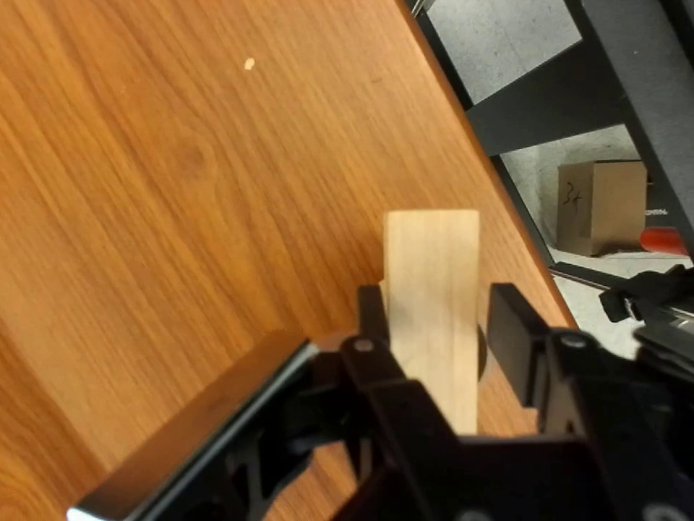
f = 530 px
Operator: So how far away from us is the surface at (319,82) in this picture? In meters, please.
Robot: 0.247
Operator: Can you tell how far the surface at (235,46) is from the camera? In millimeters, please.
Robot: 244
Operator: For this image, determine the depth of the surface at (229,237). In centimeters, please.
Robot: 25.6
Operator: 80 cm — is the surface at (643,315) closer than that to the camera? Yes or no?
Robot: Yes
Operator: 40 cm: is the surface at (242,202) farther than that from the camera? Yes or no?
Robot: No
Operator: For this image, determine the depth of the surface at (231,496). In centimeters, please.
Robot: 8.5
